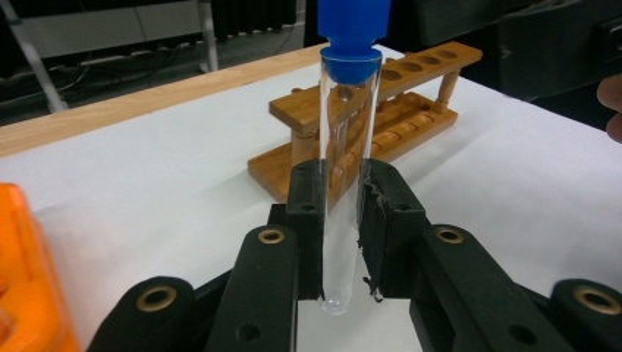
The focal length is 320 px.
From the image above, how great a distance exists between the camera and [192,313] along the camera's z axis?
6.0cm

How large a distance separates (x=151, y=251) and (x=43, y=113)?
5.493ft

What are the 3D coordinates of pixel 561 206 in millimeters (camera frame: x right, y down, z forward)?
(222, 26, 280)

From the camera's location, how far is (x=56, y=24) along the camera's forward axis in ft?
4.201

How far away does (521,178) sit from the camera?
30.5 cm

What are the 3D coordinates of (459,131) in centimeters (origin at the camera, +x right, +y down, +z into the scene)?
(16.9, -5.2, 36.2)

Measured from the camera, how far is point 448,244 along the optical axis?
6.9 centimetres

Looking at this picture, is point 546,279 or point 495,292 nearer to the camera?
point 495,292

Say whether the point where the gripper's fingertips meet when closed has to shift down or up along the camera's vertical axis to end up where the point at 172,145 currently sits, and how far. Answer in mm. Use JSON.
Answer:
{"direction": "up", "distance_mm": 37}

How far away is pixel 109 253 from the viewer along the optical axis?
21.4cm

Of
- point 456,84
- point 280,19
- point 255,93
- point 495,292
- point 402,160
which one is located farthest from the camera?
point 280,19

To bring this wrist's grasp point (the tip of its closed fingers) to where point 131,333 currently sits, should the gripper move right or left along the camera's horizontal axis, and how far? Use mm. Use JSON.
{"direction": "left", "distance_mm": 38}

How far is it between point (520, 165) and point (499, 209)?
0.082m

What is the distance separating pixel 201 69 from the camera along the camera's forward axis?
1.855 m

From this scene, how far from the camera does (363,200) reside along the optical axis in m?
0.087

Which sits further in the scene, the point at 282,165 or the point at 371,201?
the point at 282,165

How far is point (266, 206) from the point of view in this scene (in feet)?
0.841

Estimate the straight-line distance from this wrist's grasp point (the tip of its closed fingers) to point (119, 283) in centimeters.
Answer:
16.6

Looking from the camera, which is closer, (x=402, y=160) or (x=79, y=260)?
(x=79, y=260)

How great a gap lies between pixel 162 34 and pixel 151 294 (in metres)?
1.820

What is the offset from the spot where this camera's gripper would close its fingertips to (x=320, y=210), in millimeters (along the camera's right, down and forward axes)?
(-7, 1, -35)

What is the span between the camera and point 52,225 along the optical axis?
22.8 cm

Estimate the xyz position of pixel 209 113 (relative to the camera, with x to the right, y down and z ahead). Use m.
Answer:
(-0.114, -0.070, 0.355)

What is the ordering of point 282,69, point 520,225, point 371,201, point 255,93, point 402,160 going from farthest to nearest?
1. point 282,69
2. point 255,93
3. point 402,160
4. point 520,225
5. point 371,201

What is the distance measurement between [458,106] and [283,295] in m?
0.418

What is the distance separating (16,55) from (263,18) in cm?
146.2

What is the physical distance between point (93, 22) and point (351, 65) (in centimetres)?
172.3
